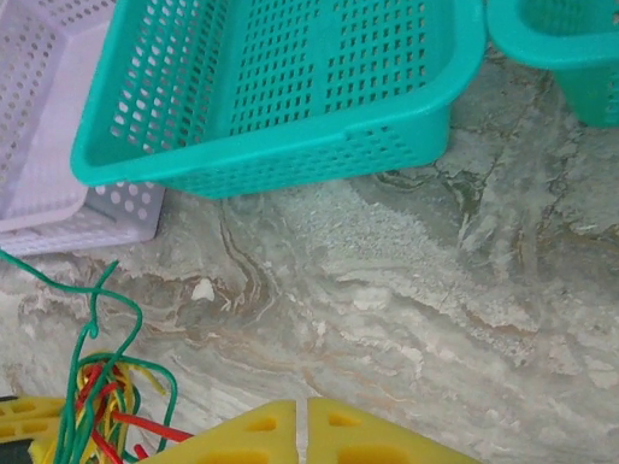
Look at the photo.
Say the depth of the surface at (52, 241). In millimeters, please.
about 410 millimeters

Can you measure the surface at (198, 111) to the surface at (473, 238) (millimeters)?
about 248 millimeters

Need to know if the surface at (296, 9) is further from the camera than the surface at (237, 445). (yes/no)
yes

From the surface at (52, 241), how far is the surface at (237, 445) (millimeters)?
about 403 millimeters

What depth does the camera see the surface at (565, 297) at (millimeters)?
about 245 millimeters

